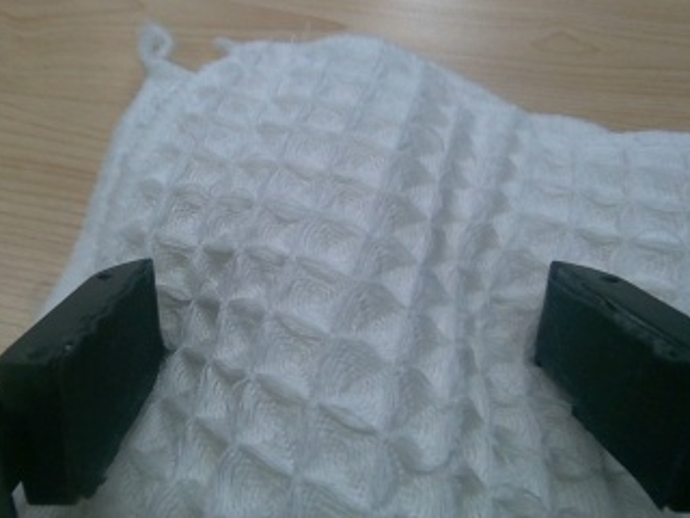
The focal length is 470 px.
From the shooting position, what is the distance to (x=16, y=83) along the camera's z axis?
0.141 m

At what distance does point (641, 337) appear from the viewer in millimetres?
70

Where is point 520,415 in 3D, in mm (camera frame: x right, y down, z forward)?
(31, 28, 86)

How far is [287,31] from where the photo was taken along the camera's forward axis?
16.0cm

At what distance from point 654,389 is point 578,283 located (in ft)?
0.068

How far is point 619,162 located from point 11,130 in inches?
6.68

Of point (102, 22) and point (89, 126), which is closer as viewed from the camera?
point (89, 126)

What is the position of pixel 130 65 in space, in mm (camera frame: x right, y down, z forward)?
(-70, -63, 148)

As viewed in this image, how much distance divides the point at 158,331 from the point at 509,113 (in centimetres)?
10.9

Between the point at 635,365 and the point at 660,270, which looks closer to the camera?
the point at 635,365

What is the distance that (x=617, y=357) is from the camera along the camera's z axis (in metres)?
0.074

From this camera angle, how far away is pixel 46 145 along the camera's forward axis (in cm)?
13.0

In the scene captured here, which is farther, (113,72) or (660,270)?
(113,72)

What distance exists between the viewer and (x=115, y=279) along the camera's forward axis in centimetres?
7.9

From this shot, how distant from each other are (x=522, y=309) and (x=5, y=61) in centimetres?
17.3

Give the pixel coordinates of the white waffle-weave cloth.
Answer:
(359, 283)

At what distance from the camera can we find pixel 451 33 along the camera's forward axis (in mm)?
164

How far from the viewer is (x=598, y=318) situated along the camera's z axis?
0.077 metres
